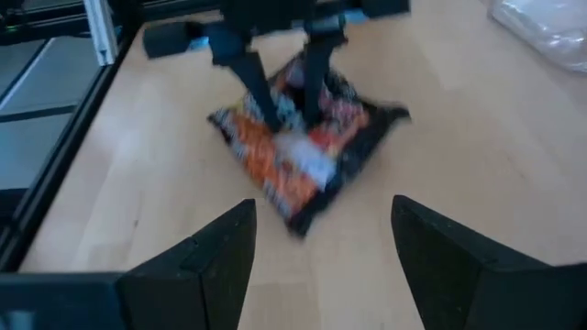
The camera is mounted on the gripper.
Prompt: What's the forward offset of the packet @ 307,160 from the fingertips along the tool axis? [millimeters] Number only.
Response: 116

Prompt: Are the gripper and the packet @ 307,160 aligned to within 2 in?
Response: yep

